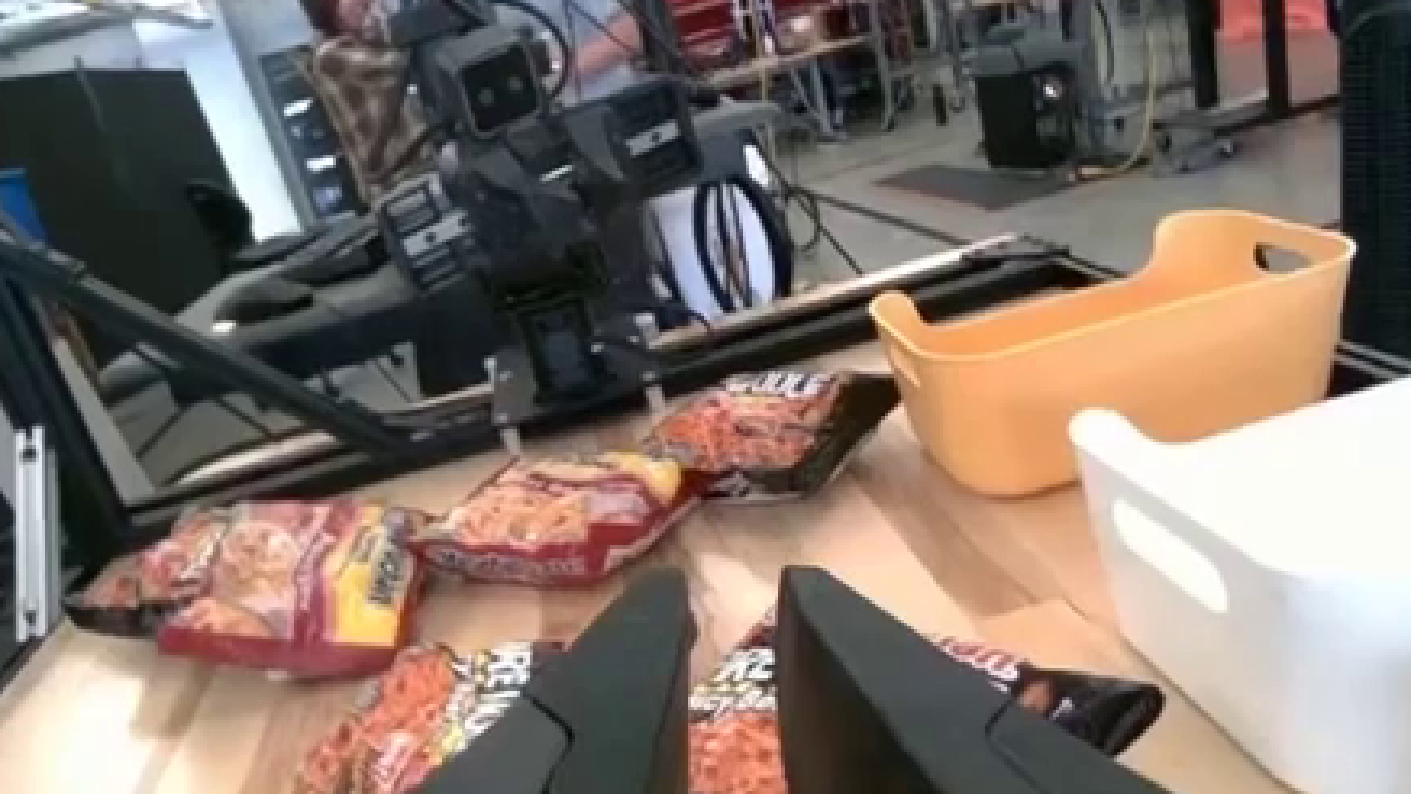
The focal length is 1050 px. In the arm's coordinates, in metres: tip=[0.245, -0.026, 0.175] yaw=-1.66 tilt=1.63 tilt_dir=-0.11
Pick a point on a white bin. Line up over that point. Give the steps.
White bin: pixel (1367, 563)
Spot straight below the gripper: below the image
Offset right in the image ≈ 0.150 m
Offset up in the image ≈ 0.139 m
Image right, in the arm's axes = (cos(yaw), sin(yaw)) = (cos(-1.66), sin(-1.66)) = (-0.089, -0.996)
Image up, in the arm's axes = (-sin(yaw), cos(yaw)) = (0.996, -0.089)
Move = offset right × image right + offset up × image up = 0.150 × (-0.089, -0.996) + 0.139 × (0.996, -0.089) = (0.125, -0.162) m
Goal = tip + move = (0.245, -0.026) + (0.125, -0.162) = (0.370, -0.188) m
Distance to move = √(0.125² + (-0.162)²) = 0.205 m
Lined up before the move (within 0.02 m)? 0.205 ≥ 0.02, so no
